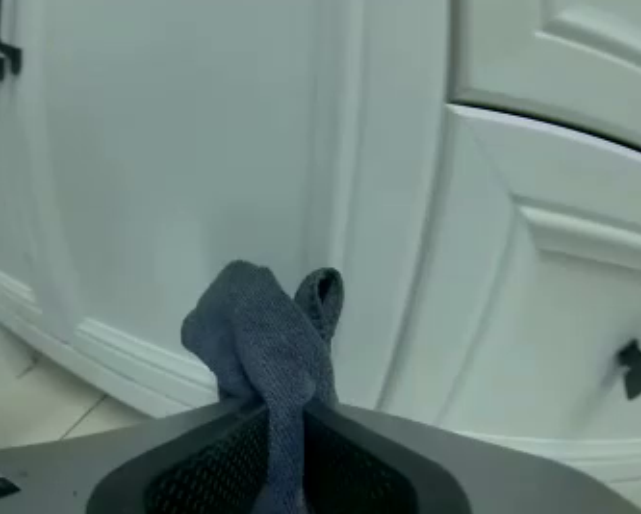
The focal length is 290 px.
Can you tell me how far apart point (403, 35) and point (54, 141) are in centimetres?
24.5

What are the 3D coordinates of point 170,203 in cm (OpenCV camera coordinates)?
(-8.9, -3.2, 15.8)

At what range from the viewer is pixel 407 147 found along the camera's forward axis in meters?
0.118

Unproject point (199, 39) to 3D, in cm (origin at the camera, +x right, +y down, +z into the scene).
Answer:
(-5.7, -10.8, 11.5)

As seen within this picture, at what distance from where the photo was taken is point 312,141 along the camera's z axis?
12.6 centimetres

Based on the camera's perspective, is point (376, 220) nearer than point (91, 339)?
Yes

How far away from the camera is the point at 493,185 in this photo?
0.116 metres

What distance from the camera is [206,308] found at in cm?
10.8

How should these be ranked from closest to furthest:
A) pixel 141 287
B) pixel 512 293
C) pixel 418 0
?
pixel 418 0 → pixel 512 293 → pixel 141 287

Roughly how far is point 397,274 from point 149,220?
0.153 meters

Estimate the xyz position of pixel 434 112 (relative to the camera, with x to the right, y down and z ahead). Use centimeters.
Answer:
(4.8, -5.9, 11.0)

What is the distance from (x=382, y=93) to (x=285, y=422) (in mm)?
133

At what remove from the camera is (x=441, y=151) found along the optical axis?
4.56 inches

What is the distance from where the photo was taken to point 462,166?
116mm

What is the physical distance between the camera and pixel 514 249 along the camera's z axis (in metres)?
0.124

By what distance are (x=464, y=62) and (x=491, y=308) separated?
0.373 feet

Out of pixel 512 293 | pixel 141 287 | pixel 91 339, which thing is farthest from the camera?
pixel 91 339

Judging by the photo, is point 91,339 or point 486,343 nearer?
point 486,343

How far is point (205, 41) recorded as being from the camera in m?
0.115

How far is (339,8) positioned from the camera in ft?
0.327

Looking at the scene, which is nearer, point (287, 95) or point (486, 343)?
point (287, 95)

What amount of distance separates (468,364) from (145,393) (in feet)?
0.919

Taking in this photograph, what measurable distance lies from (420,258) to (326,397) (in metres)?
0.076
